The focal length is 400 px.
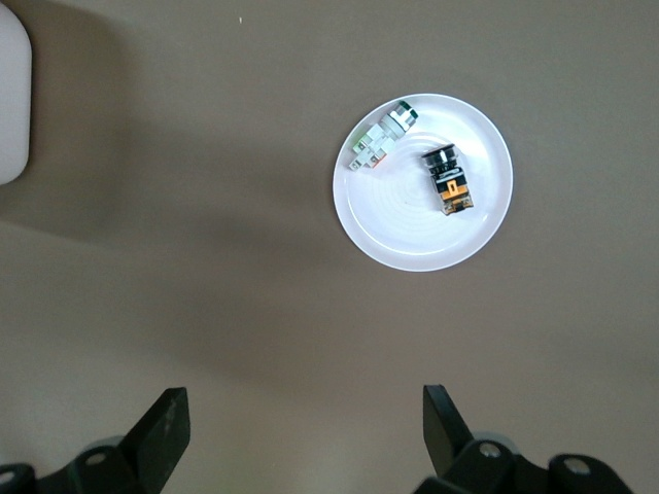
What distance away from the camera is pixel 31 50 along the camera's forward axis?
430mm

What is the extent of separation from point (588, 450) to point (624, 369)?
0.378 feet

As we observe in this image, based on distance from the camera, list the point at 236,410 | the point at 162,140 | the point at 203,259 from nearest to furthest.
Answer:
the point at 162,140, the point at 203,259, the point at 236,410

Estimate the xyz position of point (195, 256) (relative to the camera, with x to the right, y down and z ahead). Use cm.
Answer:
(-16.4, 1.0, 47.7)

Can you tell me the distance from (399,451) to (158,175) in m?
0.456

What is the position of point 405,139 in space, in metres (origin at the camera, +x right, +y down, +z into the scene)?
(0.077, -0.115, 0.417)

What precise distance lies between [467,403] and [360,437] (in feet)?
0.472

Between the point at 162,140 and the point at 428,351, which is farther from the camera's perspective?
the point at 428,351

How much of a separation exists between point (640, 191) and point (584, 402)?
254 mm

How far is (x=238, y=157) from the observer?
1.455ft

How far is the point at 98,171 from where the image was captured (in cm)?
46.3

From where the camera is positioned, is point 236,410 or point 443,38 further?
point 236,410

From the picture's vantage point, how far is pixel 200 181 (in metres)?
0.454

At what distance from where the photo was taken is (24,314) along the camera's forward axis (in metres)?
0.521

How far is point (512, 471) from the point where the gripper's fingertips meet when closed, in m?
0.087

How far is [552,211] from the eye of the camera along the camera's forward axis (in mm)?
424

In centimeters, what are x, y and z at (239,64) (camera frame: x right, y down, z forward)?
(-9.8, -19.5, 41.8)

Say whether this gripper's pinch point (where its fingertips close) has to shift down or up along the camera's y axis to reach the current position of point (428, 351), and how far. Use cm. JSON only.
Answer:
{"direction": "down", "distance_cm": 6.4}

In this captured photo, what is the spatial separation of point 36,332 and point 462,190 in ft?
1.857

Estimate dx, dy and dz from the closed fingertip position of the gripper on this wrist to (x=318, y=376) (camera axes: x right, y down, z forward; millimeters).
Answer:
(-6, 101, 337)

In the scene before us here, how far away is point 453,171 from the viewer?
0.391 m

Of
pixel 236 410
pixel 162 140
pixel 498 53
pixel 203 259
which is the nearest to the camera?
pixel 498 53

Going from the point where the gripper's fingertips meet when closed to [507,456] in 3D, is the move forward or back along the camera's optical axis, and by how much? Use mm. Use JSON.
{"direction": "back", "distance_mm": 62}

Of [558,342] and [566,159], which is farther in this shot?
[558,342]

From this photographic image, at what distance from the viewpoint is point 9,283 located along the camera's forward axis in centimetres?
51.1

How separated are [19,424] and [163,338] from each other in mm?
277

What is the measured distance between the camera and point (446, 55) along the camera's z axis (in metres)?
0.397
